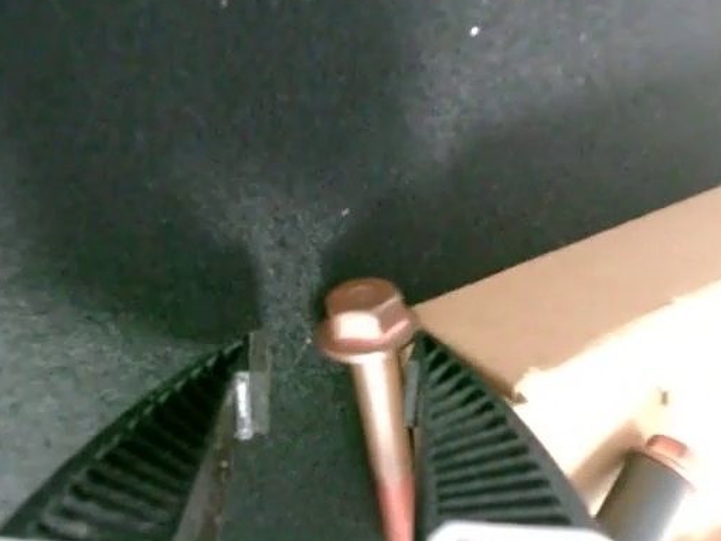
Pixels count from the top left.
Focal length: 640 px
Given the spot at (332, 72) and the spot at (94, 537), return the one closer to the camera.
=> spot at (94, 537)
Given the spot at (418, 330) and the spot at (50, 211), return the one closer to the camera.
=> spot at (50, 211)
Given the spot at (46, 215) and the copper-coloured bolt at (371, 405), return the one closer to the camera.
=> spot at (46, 215)
